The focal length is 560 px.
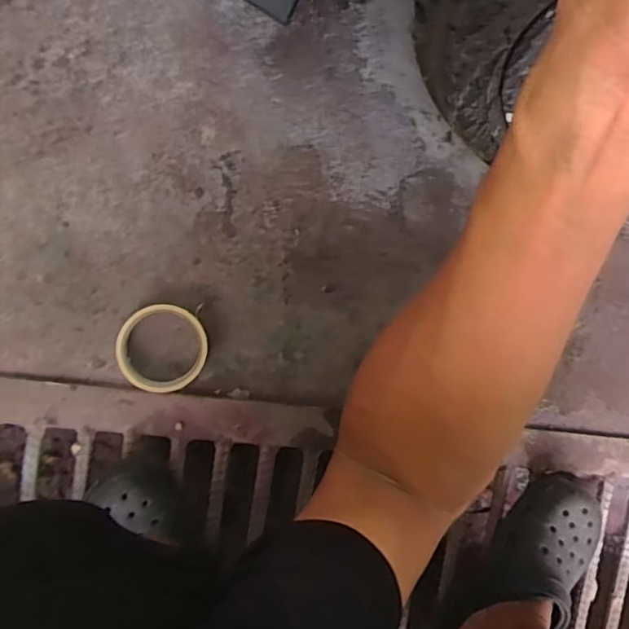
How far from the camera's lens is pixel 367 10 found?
610mm

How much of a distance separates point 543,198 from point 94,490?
0.549m

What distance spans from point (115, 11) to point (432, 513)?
21.96 inches

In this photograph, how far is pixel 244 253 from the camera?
1.998ft

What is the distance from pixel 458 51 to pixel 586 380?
1.499 feet

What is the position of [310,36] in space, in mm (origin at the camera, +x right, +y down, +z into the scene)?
(-4, -296, 599)

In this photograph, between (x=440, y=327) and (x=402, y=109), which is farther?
(x=402, y=109)

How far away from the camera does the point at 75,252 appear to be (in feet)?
1.967

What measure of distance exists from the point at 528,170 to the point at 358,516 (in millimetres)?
179

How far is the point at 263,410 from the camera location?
624 mm

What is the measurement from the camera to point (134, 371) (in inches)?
23.56

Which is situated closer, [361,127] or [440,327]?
[440,327]

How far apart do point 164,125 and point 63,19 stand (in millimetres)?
135

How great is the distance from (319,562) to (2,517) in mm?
149

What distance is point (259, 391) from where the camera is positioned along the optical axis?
0.626 meters

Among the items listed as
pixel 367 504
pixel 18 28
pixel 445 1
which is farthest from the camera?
pixel 18 28

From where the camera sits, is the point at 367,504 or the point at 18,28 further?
the point at 18,28

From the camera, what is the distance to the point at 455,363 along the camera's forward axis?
26.6 cm

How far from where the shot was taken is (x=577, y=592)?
0.723 meters

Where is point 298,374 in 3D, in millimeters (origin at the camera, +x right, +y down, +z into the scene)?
(-18, 67, 635)

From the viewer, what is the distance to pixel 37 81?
0.569 metres

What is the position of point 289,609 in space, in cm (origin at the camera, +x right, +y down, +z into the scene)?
(-1.1, 13.3, 25.3)

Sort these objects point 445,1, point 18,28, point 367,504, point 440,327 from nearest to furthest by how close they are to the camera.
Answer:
1. point 440,327
2. point 367,504
3. point 445,1
4. point 18,28
